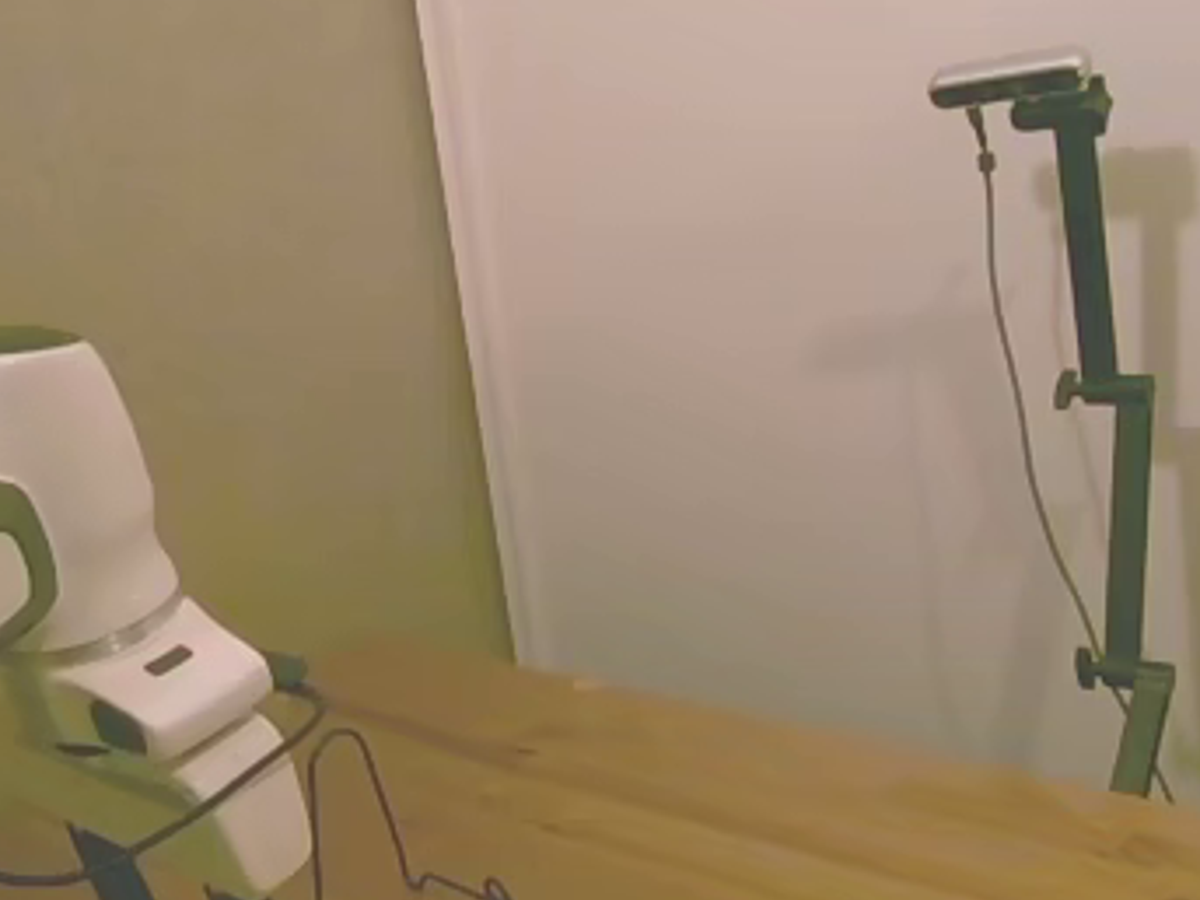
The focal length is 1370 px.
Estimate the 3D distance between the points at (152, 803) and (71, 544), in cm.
13.2
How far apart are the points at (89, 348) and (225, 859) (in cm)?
23.1
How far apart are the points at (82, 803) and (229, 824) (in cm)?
12.8
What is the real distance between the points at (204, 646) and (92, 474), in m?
0.092
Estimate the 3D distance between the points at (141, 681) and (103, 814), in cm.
11.3
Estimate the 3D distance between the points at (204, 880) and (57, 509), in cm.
19.3
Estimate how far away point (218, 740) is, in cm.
59.2
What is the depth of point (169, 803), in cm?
61.5
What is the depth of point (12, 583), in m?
0.538
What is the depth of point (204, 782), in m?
0.578
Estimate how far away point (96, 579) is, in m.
0.587
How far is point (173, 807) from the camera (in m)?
0.614
